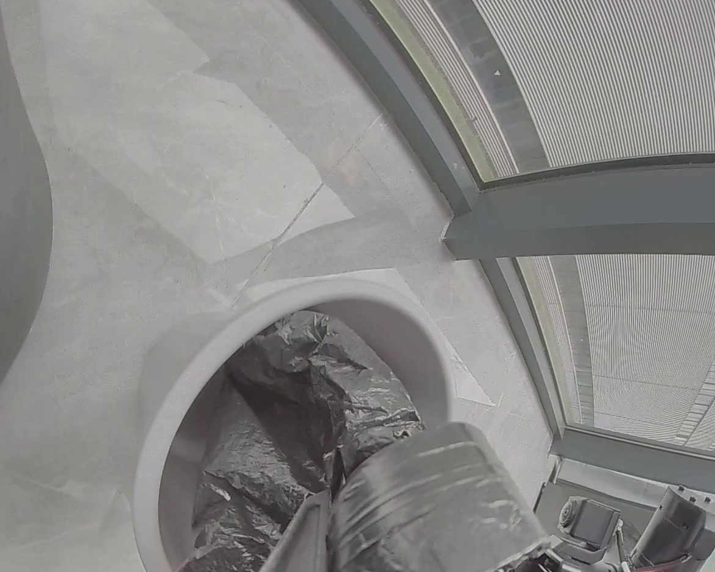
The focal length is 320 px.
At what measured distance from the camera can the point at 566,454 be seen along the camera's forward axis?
1403mm

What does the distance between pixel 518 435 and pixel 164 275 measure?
1.247 meters

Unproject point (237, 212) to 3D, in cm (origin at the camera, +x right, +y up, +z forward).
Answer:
(-14.2, 9.1, 36.3)

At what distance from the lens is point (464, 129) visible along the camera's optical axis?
621mm

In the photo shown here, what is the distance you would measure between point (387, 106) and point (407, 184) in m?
0.150

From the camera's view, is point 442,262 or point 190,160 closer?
point 190,160

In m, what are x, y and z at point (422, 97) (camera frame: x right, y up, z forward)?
(0.126, 0.357, 0.555)

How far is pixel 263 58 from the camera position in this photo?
38.2cm

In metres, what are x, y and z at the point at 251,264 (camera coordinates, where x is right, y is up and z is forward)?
(-0.129, 0.029, 0.374)

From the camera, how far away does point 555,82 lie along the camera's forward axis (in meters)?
0.435

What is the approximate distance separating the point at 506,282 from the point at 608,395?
841 millimetres

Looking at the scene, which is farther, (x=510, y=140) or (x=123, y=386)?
(x=510, y=140)

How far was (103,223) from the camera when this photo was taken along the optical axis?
262 mm

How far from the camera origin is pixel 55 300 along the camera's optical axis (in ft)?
0.738

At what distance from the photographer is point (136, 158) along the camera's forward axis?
28.2 cm

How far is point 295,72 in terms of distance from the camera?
0.417 meters

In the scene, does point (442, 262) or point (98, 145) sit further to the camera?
point (442, 262)

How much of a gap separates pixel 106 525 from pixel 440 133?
0.813 metres

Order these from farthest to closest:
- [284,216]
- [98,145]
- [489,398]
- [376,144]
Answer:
1. [489,398]
2. [376,144]
3. [284,216]
4. [98,145]

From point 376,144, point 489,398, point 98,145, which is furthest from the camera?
point 489,398

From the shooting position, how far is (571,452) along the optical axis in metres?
1.391

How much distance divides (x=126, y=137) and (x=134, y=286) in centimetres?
16.2

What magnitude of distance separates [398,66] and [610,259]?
0.635 meters
